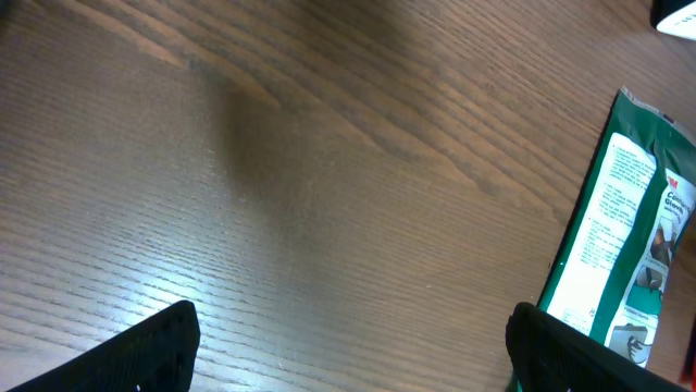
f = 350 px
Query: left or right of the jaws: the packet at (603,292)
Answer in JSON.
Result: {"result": "right"}
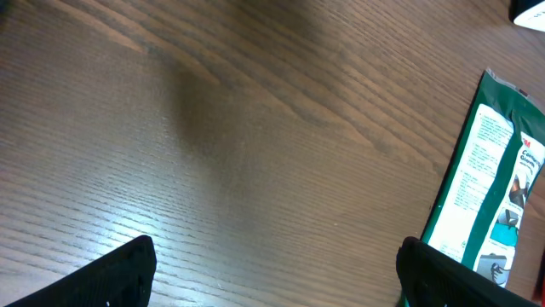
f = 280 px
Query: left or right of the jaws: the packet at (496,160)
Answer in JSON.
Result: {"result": "right"}
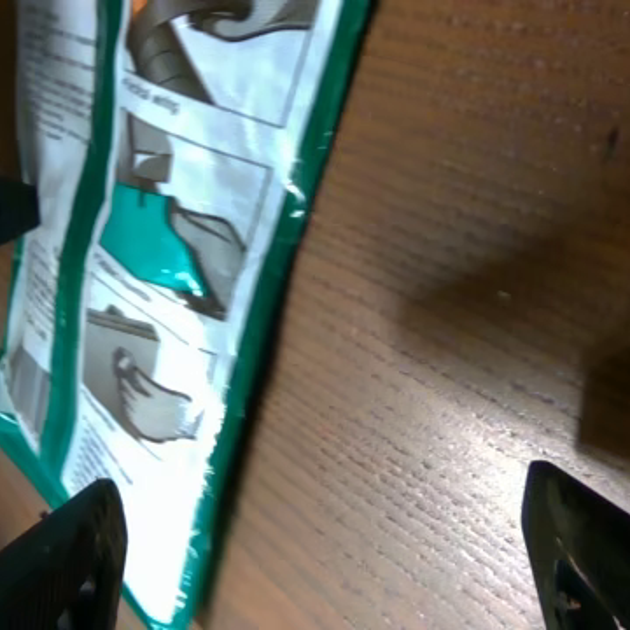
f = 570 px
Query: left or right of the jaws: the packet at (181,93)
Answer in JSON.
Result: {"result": "left"}
